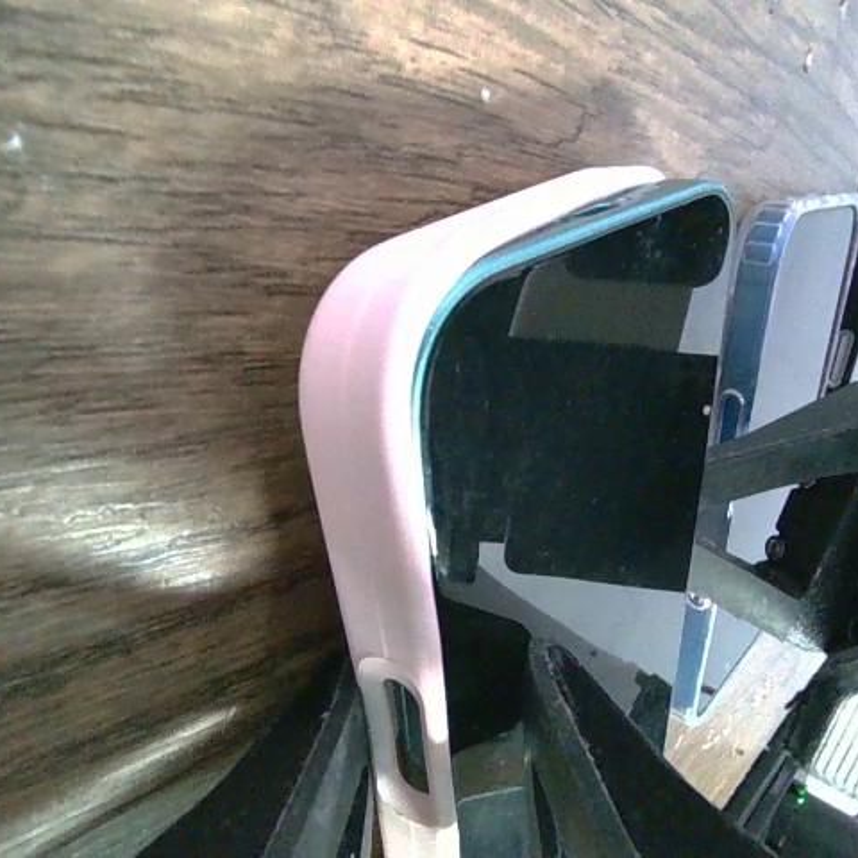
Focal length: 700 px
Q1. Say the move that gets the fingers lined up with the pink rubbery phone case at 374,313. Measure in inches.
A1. Left by 0.3 inches; up by 2.1 inches

